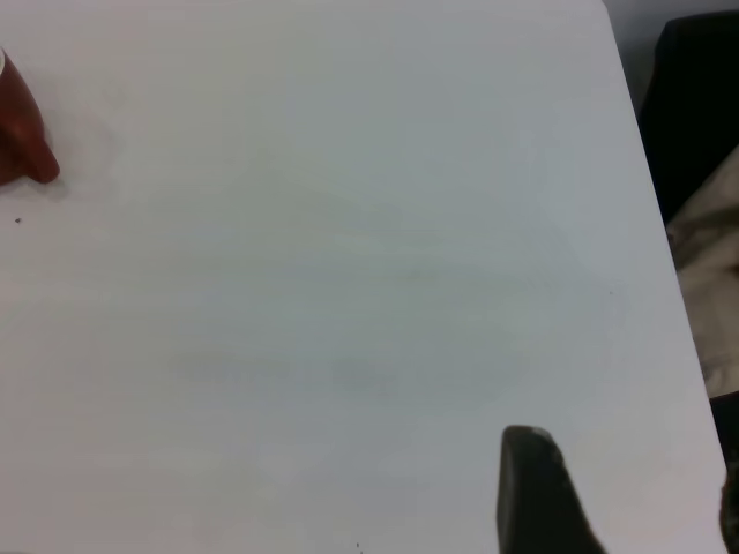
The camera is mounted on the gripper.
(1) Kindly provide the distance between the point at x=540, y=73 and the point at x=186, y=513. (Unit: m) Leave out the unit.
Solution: 0.488
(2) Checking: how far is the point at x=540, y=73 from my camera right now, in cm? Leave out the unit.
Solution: 65.8
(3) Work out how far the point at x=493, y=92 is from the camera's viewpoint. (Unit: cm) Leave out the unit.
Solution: 64.0
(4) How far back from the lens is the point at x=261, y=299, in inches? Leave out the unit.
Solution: 20.3
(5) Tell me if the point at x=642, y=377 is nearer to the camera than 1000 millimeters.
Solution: yes
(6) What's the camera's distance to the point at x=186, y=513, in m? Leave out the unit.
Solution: 0.438
